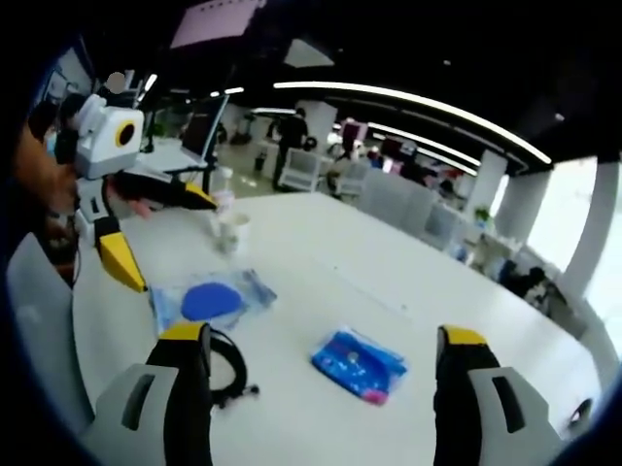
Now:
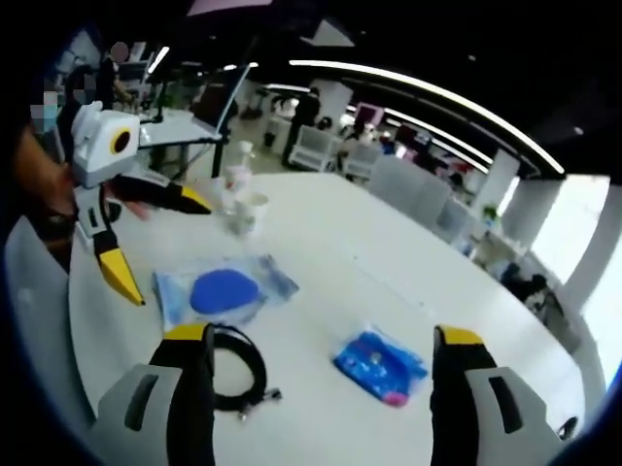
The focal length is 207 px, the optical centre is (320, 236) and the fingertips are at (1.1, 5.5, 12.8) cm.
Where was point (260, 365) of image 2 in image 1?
[241, 364]
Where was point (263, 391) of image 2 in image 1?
[244, 386]
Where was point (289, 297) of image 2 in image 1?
[268, 304]
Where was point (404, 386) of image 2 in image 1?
[384, 384]
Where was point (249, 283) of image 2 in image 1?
[233, 294]
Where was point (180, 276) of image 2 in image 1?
[172, 288]
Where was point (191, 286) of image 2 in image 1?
[182, 298]
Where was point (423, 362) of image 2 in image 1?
[403, 360]
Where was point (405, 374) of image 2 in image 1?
[385, 372]
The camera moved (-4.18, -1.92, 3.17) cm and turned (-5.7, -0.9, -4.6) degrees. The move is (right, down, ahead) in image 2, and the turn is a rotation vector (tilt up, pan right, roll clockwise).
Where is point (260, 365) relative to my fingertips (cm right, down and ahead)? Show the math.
Match in image 1: (241, 364)
Lens distortion: significant, but it mostly cancels in the depth
Corrected for the turn = (241, 364) rotated by (5.7, 0.9, 4.6) degrees = (240, 330)
Disparity in y = 330 − 365 = -35 px
Pixels from centre = 330 − 236 = 94 px
Depth = (focal length × move down − pixels from centre × move ahead) / disparity = (207 × (-1.92) − 94 × 3.17) / (-35) = (-397.44 − 297.98) / (-35) = -695.42 / (-35) = 19.9 cm
Right of the camera ≈ -6.9 cm
Down from the camera ≈ 15.0 cm
Offset = (right, down, depth) − fingertips = (-6.9, 15.0, 19.9) − (1.1, 5.5, 12.8) = (-8.0, 9.5, 7.1) cm
If I closed now, would that point be between the fingertips? no
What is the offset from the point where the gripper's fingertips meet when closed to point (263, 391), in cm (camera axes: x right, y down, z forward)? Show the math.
Match in image 1: (244, 386)
Lens distortion: significant, but it mostly cancels in the depth
Corrected for the turn = (244, 386) rotated by (5.7, 0.9, 4.6) degrees = (242, 350)
Disparity in y = 350 − 391 = -41 px
Pixels from centre = 350 − 236 = 114 px
Depth = (focal length × move down − pixels from centre × move ahead) / disparity = (207 × (-1.92) − 114 × 3.17) / (-41) = (-397.44 − 361.38) / (-41) = -758.82 / (-41) = 18.5 cm
Right of the camera ≈ -6.6 cm
Down from the camera ≈ 18.3 cm
Offset = (right, down, depth) − fingertips = (-6.6, 18.3, 18.5) − (1.1, 5.5, 12.8) = (-7.7, 12.8, 5.7) cm
If I closed now, would that point be between the fingertips? no
